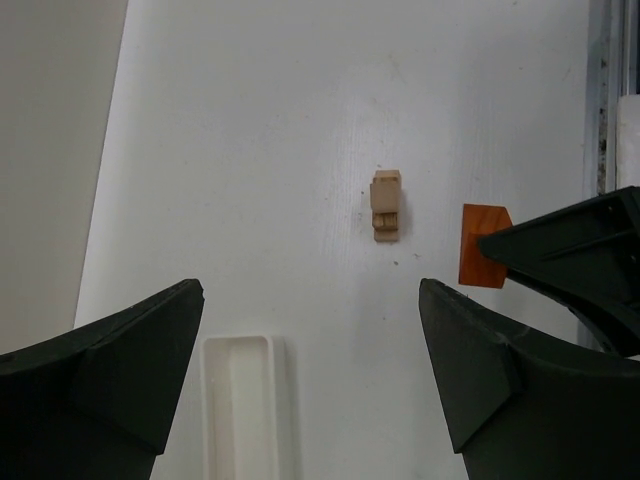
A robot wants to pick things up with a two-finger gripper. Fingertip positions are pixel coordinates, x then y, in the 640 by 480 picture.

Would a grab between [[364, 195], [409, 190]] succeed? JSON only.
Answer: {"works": true}

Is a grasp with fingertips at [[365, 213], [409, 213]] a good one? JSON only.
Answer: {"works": true}

